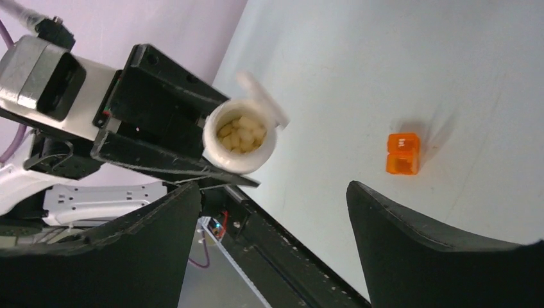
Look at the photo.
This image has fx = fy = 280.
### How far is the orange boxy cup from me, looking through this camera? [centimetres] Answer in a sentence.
The distance between the lens and the orange boxy cup is 38.7 cm.

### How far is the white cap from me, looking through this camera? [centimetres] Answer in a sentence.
The distance between the lens and the white cap is 16.3 cm.

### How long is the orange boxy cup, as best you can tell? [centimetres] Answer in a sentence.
The longest measurement of the orange boxy cup is around 5.7 cm.

